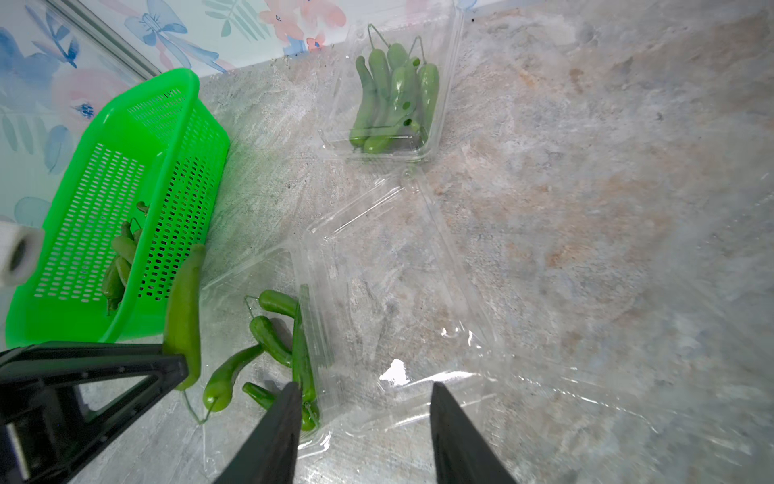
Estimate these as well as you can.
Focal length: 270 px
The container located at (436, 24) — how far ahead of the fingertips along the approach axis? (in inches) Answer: roughly 14.3 inches
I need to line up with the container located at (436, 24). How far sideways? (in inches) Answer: 3.2 inches right
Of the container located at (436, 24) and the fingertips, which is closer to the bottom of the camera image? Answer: the fingertips
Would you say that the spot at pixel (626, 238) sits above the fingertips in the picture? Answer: yes
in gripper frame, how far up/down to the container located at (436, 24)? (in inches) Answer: 6.5 inches up
